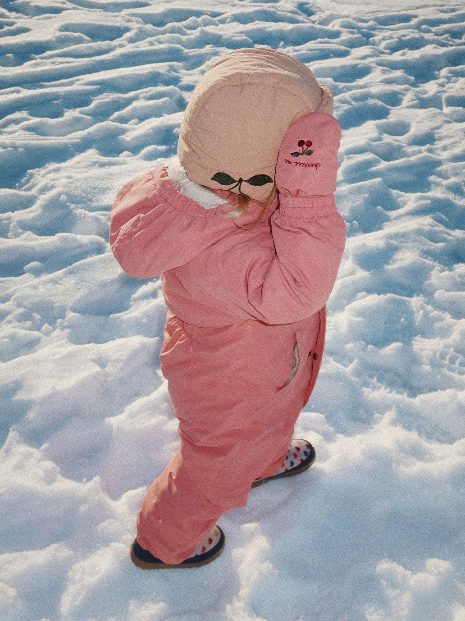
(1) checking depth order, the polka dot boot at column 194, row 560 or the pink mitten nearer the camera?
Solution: pink mitten
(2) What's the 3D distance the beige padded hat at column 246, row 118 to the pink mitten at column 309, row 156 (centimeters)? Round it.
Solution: 10
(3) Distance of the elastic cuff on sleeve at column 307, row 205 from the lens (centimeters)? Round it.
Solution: 77
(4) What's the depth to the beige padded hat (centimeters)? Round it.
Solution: 74
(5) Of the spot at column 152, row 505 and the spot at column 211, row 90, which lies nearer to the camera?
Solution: spot at column 211, row 90
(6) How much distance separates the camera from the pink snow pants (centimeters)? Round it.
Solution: 88
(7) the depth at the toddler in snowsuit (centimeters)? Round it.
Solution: 77
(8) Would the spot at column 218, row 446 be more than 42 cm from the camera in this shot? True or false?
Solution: true
